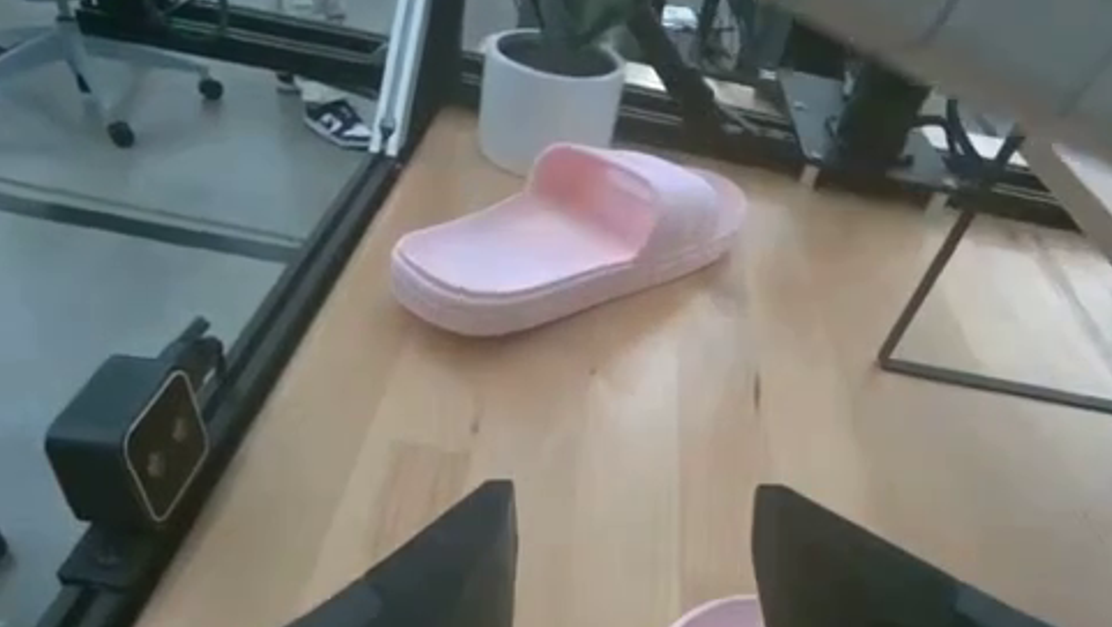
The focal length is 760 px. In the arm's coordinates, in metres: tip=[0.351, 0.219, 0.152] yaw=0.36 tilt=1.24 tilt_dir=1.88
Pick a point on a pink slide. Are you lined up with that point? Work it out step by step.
Pink slide: pixel (620, 218)
Where the gripper would land if lowered straight down: below the image
Gap right in the image ≈ 0.033 m
Gap up in the image ≈ 0.327 m
Image right, in the arm's axes = (cos(yaw), sin(yaw)) = (cos(0.36), sin(0.36)) = (0.936, 0.352)
Image up, in the arm's axes = (-sin(yaw), cos(yaw)) = (-0.352, 0.936)
Move = gap right * image right + gap up * image up = 0.033 * (0.936, 0.352) + 0.327 * (-0.352, 0.936) = (-0.084, 0.318) m
Goal = tip + move = (0.351, 0.219) + (-0.084, 0.318) = (0.267, 0.537) m
Distance to move = sqrt((-0.084)^2 + 0.318^2) = 0.329 m
Lined up (within 0.02 m)? 0.329 >= 0.02, so no
